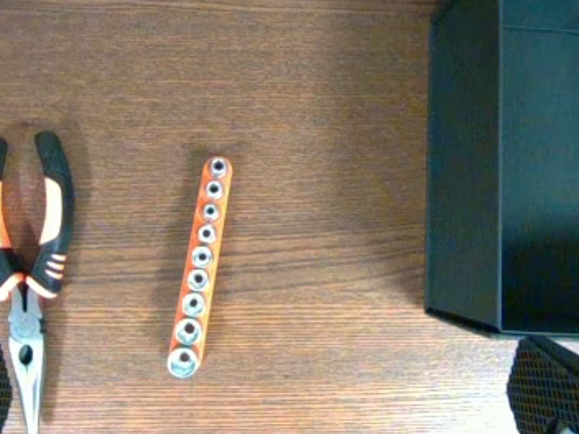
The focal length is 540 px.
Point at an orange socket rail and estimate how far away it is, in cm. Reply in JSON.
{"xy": [213, 201], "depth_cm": 30.1}
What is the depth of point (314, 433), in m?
0.299
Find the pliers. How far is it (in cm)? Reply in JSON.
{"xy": [18, 286], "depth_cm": 28.8}
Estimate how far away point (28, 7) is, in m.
0.323
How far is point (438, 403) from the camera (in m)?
0.304
